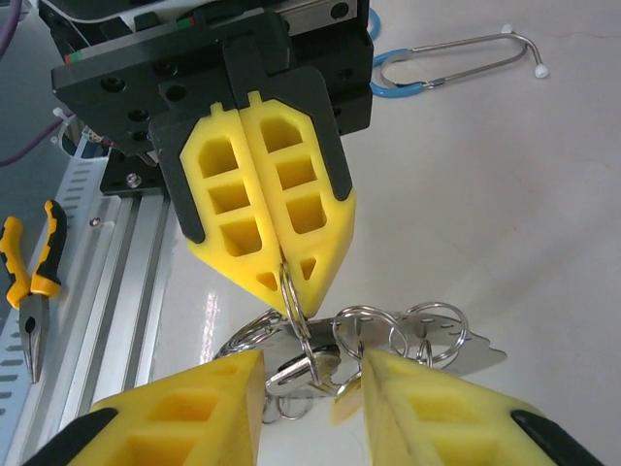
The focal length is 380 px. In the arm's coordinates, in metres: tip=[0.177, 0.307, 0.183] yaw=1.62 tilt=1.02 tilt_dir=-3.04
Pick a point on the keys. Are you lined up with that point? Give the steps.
Keys: at (302, 369)
Spot straight below the gripper: (333, 429)
Offset right in the image ~ -0.006 m
Offset up in the image ~ 0.006 m
Image right, in the arm's axes = (cos(yaw), sin(yaw)) = (cos(1.62), sin(1.62)) = (-0.049, 0.999)
Image up, in the arm's axes = (-sin(yaw), cos(yaw)) = (-0.999, -0.049)
Move = offset right * image right + offset up * image up = -0.006 * (-0.049, 0.999) + 0.006 * (-0.999, -0.049) = (-0.006, -0.006) m
New position = tip + move = (0.177, 0.307) + (-0.006, -0.006) = (0.171, 0.301) m
Distance to move = sqrt((-0.006)**2 + (-0.006)**2) = 0.008 m
Lined up (within 0.02 m)? 0.008 < 0.02, so yes
